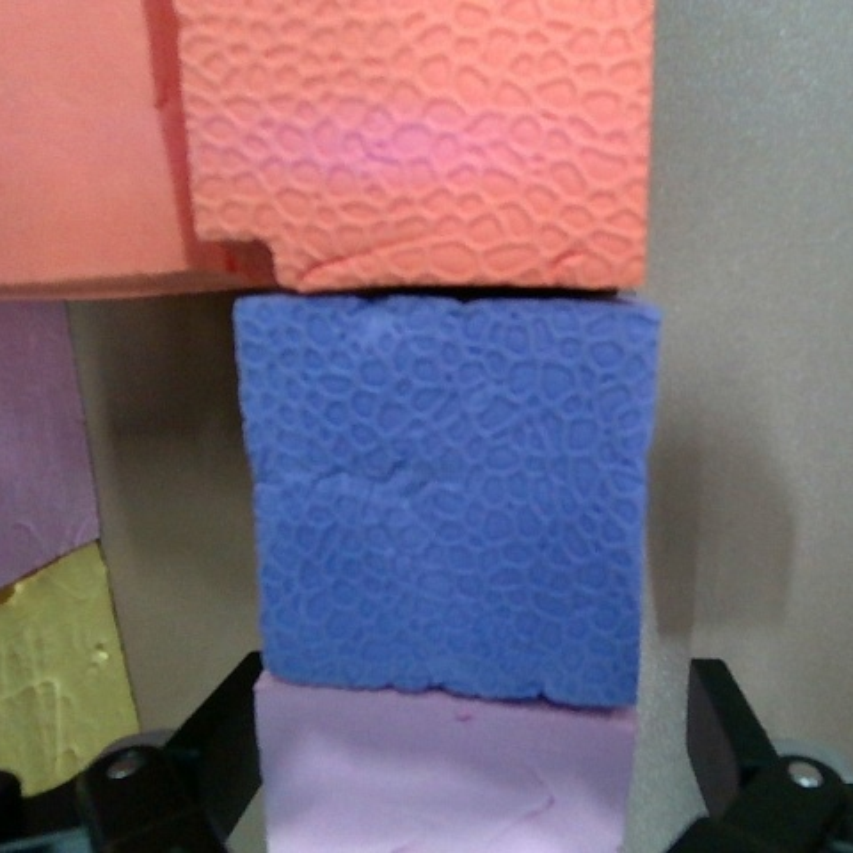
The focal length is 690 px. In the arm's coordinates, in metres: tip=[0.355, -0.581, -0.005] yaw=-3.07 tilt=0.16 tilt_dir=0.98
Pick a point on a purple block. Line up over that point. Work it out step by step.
Purple block: at (450, 768)
Spot straight below the gripper: (490, 686)
Gap right in the image: about 0.004 m
Gap up in the image: about 0.024 m (as if seen from straight overhead; perspective puts the point's pixel below the landing spot)
Image right, in the arm's axes = (cos(yaw), sin(yaw)) = (cos(-3.07), sin(-3.07)) = (-0.997, -0.072)
Image up, in the arm's axes = (-sin(yaw), cos(yaw)) = (0.072, -0.997)
Move = gap right * image right + gap up * image up = 0.004 * (-0.997, -0.072) + 0.024 * (0.072, -0.997) = (-0.002, -0.024) m
Target = tip + move = (0.355, -0.581) + (-0.002, -0.024) = (0.353, -0.605) m
Length of the move = sqrt((-0.002)^2 + (-0.024)^2) = 0.024 m
Lined up to begin with (within 0.02 m)? 0.024 >= 0.02, so no
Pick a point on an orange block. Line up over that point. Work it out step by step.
Orange block: at (425, 139)
Spot straight below the gripper: (490, 686)
Gap right in the image: about 0.005 m (as if seen from straight overhead; perspective puts the point's pixel left of the landing spot)
Gap up in the image: about 0.113 m
Image right, in the arm's axes = (cos(yaw), sin(yaw)) = (cos(-3.07), sin(-3.07)) = (-0.997, -0.072)
Image up, in the arm's axes = (-sin(yaw), cos(yaw)) = (0.072, -0.997)
Move = gap right * image right + gap up * image up = 0.005 * (-0.997, -0.072) + 0.113 * (0.072, -0.997) = (0.003, -0.113) m
Target = tip + move = (0.355, -0.581) + (0.003, -0.113) = (0.358, -0.694) m
Length of the move = sqrt(0.003^2 + (-0.113)^2) = 0.113 m
Lined up to begin with (within 0.02 m)? 0.113 >= 0.02, so no
